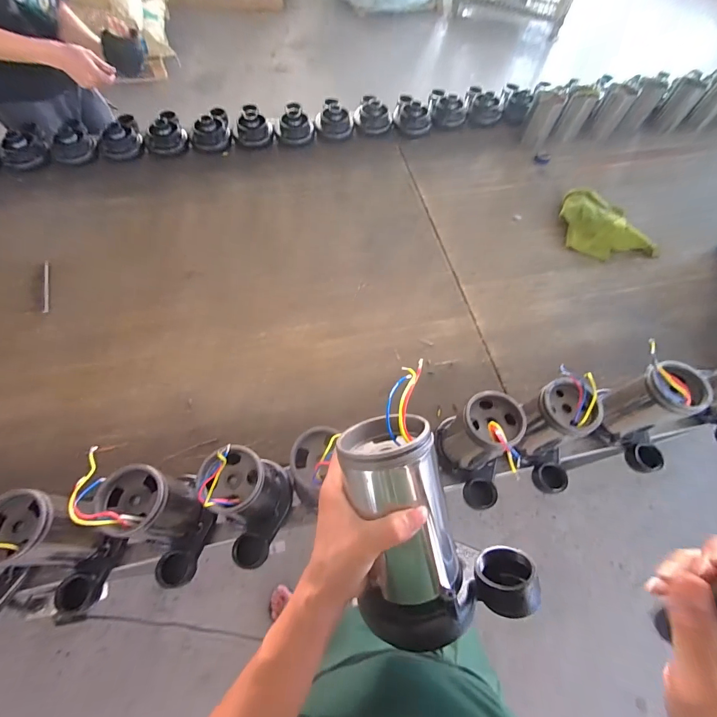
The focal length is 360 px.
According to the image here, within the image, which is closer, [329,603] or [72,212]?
[329,603]

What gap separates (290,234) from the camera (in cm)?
96.4

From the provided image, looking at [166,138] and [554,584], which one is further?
[554,584]

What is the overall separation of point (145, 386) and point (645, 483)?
1768mm

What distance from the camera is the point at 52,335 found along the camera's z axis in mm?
771

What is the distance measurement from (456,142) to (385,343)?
802mm

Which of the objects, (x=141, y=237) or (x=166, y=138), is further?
(x=166, y=138)

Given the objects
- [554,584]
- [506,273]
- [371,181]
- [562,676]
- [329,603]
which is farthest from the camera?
[554,584]

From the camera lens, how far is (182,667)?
1195 millimetres

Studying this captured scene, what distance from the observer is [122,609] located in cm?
123.1

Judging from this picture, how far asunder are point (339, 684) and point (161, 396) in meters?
0.609

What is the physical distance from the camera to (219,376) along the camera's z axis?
0.769m

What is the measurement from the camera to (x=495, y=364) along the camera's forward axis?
0.812 meters

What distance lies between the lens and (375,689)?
33.8cm

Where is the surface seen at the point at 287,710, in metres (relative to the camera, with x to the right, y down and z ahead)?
(-0.059, 0.295, 0.300)

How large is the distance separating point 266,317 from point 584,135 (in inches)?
51.29

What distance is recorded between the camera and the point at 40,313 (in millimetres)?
795

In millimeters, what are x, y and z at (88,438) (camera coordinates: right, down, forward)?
(-520, 155, 691)

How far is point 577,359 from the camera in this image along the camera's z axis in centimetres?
80.9

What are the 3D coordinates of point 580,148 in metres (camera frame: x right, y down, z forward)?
(0.795, -0.751, 1.287)

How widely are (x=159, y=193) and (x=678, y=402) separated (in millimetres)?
1292

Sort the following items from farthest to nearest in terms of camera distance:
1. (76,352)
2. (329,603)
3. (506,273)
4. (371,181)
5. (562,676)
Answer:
1. (562,676)
2. (371,181)
3. (506,273)
4. (76,352)
5. (329,603)

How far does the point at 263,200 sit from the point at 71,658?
5.237ft
